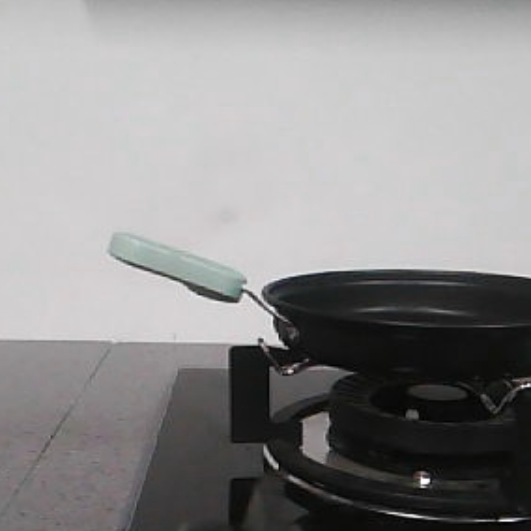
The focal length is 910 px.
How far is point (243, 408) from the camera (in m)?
0.46
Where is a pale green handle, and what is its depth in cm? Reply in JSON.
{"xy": [217, 281], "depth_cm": 39.5}
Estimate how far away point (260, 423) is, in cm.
45.9
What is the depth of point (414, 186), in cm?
71.0
